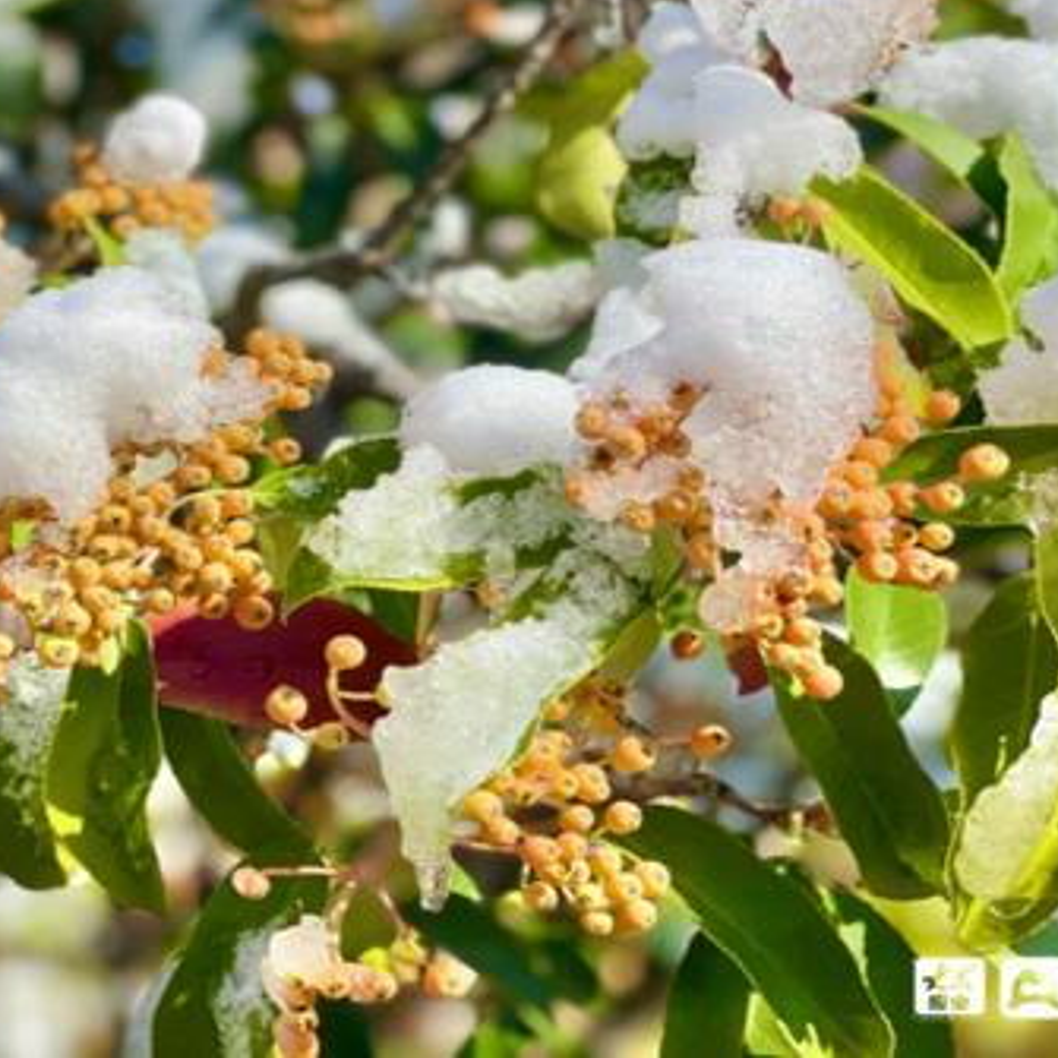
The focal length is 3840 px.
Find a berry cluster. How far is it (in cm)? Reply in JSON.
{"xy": [816, 532], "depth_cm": 59.2}
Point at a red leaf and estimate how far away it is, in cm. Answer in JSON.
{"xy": [266, 661], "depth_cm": 64.7}
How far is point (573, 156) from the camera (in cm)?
76.4
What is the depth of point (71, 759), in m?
0.637
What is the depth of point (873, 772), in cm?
63.0
